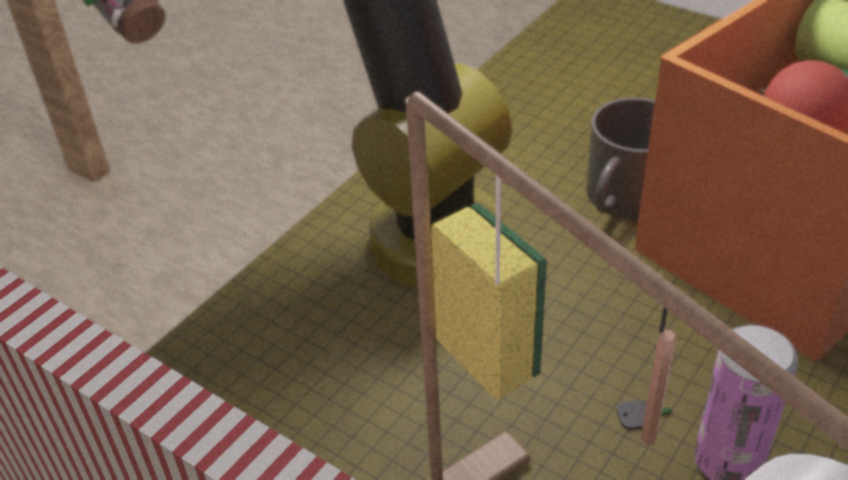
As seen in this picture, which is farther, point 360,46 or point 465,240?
point 360,46

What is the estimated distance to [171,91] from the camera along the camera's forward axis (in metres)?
2.34

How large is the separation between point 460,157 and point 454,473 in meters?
0.27

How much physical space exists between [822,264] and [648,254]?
0.19 m

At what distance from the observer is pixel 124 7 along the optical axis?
1.10 meters

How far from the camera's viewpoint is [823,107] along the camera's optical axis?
807 millimetres

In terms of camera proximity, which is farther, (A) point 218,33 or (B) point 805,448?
(A) point 218,33

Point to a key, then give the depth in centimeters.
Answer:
(634, 414), 80.8 centimeters

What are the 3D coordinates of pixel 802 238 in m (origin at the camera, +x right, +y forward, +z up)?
(0.307, 0.791, 0.001)

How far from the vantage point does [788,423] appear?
2.622 ft

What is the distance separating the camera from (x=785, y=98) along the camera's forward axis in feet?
2.69

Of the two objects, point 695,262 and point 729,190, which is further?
point 695,262

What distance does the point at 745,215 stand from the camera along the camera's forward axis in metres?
0.83

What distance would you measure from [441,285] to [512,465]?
25.2 centimetres

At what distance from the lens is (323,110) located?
225.7 cm

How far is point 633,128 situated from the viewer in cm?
102.5

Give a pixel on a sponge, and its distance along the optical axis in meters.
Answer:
[484,307], 0.539 meters

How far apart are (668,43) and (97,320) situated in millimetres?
1133

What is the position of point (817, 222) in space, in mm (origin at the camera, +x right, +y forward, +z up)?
(311, 771, 14)
